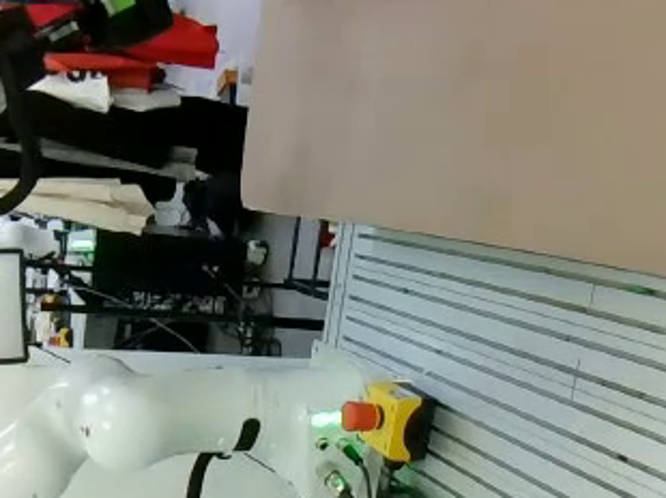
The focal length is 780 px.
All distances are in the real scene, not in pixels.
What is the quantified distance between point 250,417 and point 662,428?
52.4 cm

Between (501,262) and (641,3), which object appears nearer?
(641,3)

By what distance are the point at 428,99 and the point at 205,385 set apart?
45.1 cm

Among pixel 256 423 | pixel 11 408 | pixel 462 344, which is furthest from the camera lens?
pixel 11 408

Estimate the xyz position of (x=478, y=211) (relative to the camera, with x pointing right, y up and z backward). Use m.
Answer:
(0.124, 0.034, -0.665)

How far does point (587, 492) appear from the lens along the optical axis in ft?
2.25

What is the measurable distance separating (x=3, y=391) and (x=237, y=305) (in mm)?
2363

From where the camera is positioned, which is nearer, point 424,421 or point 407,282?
point 424,421

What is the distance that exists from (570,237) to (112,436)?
54.4 cm

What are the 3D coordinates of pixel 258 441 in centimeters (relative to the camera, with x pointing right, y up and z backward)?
(-9.5, -24.5, -97.5)

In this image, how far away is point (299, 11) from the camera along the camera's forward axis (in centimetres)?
104.1

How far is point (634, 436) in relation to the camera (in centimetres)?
64.6

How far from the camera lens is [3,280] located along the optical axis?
3.857ft

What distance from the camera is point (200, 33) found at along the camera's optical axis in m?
2.11

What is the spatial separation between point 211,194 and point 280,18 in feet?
8.60

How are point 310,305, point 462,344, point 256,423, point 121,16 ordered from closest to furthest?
point 121,16
point 462,344
point 256,423
point 310,305

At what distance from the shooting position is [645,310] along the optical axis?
0.66 meters

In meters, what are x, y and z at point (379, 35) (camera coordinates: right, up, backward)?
(0.051, 0.237, -0.843)

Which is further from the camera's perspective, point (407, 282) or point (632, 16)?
point (407, 282)

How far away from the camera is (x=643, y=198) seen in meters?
0.51

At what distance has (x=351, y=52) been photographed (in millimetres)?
897

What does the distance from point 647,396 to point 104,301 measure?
9.471 ft

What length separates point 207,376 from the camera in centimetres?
97.3
